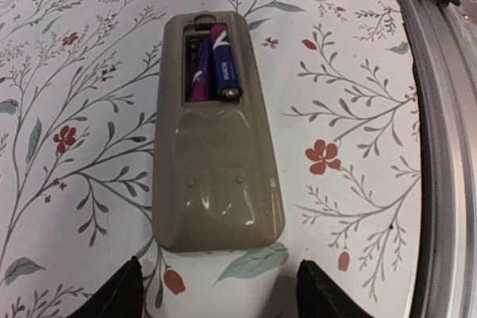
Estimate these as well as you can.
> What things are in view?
Remote control, batteries, floral-patterned surface, metal rail, gripper fingers
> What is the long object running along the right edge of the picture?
It is a grey metal rail.
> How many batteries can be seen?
There are two batteries.
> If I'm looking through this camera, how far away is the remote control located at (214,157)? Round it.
approx. 10 centimetres
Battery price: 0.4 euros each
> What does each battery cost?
0.4 euros
